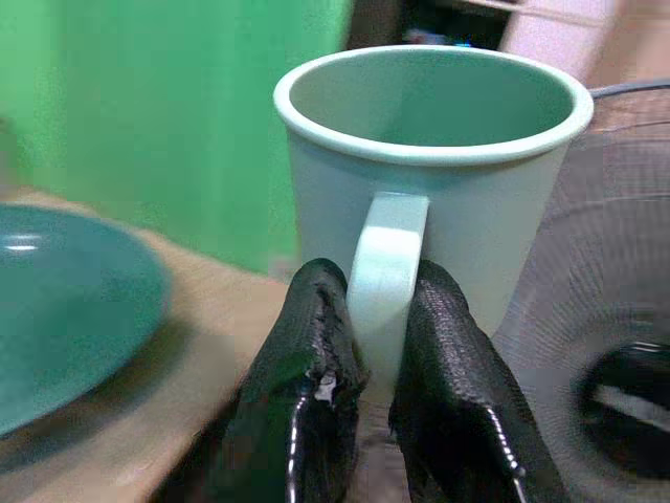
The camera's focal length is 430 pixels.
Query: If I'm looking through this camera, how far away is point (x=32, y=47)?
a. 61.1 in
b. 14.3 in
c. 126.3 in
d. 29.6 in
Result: b
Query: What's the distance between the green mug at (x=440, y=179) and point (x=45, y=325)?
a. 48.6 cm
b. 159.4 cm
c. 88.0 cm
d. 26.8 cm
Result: d
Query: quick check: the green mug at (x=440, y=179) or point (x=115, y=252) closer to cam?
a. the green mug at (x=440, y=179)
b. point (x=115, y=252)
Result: a
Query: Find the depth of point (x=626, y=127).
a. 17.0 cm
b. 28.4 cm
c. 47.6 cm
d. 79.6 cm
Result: b
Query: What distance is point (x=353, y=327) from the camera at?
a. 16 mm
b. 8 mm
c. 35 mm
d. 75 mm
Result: d
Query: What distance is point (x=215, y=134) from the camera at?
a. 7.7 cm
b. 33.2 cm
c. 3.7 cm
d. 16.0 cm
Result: b
